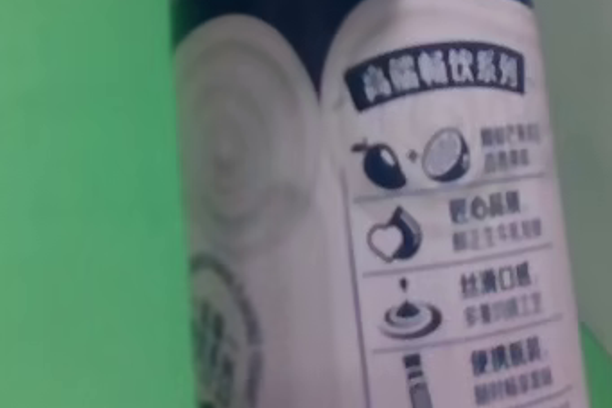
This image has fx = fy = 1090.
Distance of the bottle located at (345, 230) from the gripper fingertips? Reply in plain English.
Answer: The bottle located at (345, 230) sits 1.9 cm from the gripper's fingertips.
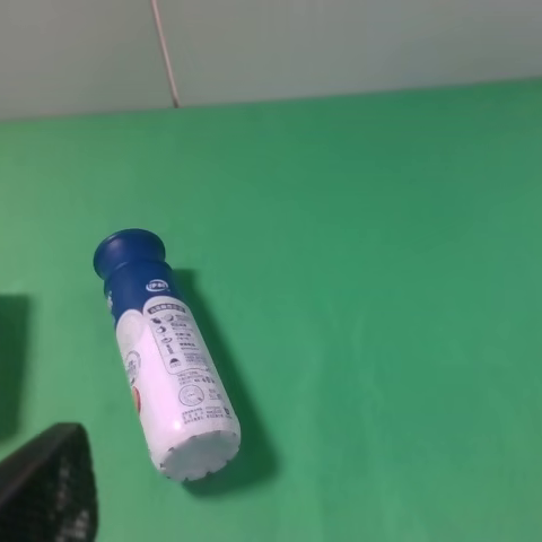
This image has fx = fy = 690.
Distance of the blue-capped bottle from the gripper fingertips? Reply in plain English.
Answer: The blue-capped bottle sits 29.2 cm from the gripper's fingertips.
